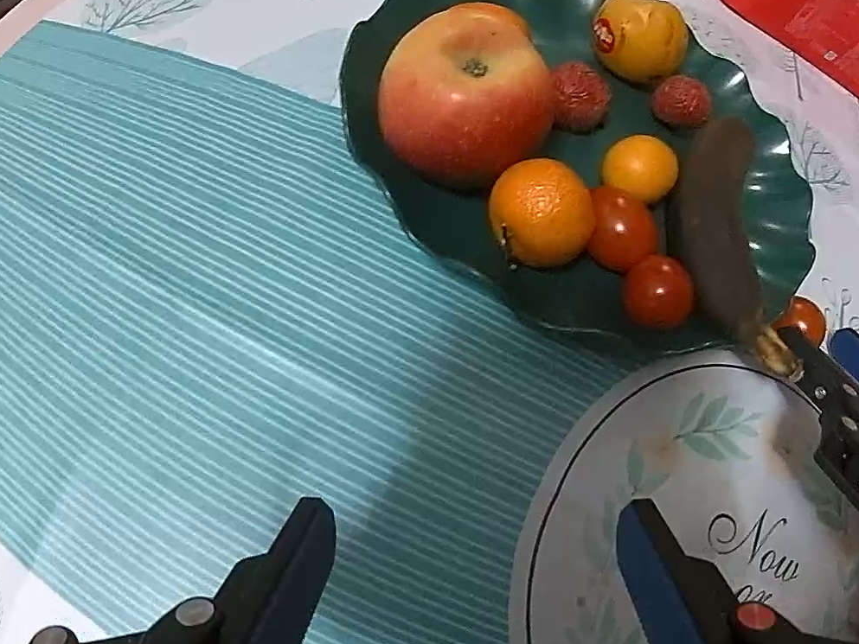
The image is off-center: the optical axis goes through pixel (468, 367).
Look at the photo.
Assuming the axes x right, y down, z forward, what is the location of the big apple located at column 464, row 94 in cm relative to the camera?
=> (-0.1, -9.4, 16.2)
